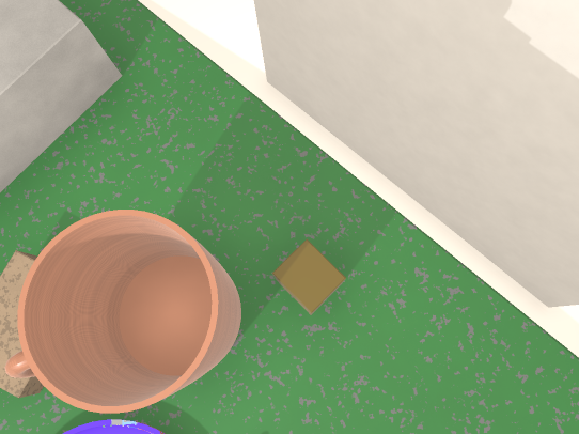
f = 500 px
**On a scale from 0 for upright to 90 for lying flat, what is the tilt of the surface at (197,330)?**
about 90°

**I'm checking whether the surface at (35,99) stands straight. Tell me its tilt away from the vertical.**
about 0°

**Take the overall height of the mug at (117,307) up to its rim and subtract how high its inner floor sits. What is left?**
about 113 millimeters

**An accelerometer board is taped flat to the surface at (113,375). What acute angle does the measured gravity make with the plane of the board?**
about 2°

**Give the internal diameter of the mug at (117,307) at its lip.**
about 90 millimeters

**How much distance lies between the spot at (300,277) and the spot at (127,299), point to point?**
about 132 millimeters

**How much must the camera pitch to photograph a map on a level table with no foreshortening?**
about 13°

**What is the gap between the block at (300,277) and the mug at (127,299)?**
about 26 millimeters

